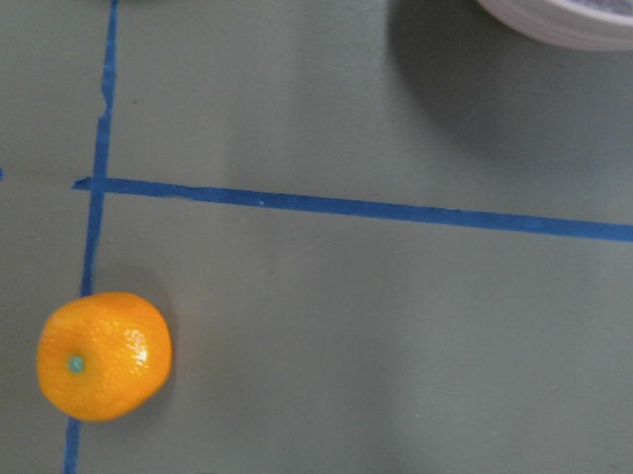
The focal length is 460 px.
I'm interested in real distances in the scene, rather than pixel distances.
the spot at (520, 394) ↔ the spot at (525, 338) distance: 3 centimetres
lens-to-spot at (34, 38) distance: 32 centimetres
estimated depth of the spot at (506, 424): 28 centimetres
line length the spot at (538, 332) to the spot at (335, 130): 18 centimetres
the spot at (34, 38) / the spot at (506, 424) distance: 41 centimetres
